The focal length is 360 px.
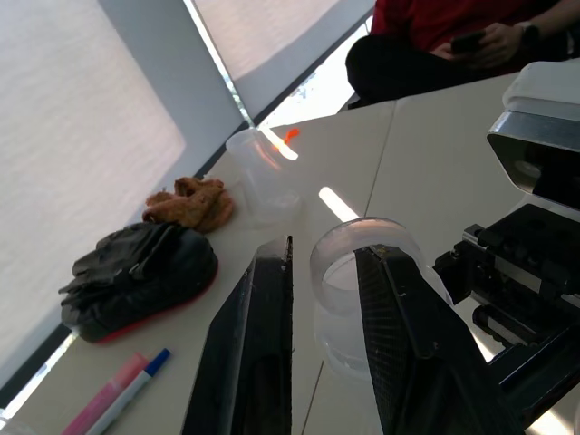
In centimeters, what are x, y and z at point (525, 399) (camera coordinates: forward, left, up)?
(12.0, -7.9, -6.1)

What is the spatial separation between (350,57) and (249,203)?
595mm

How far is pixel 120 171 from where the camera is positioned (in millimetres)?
883

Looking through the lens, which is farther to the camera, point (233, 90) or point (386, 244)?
point (233, 90)

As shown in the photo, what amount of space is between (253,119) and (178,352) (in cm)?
103.5

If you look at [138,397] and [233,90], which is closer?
[138,397]

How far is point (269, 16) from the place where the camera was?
1318mm

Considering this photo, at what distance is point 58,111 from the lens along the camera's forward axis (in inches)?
30.00

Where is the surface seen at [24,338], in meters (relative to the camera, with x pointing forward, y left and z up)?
(0.693, 0.518, -0.234)

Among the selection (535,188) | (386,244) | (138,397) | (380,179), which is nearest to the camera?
(386,244)

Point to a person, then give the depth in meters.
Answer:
(424, 23), 1.103 meters

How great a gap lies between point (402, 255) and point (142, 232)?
20.09 inches

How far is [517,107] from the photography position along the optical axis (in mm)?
128

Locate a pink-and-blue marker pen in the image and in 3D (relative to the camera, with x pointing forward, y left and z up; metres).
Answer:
(113, 399), at (0.387, 0.192, -0.197)

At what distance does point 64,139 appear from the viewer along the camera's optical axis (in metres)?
0.770

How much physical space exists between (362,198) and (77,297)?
42.0 cm

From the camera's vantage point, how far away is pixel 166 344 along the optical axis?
454mm

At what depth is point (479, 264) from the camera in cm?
15.8

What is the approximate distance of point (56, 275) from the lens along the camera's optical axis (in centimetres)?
74.7
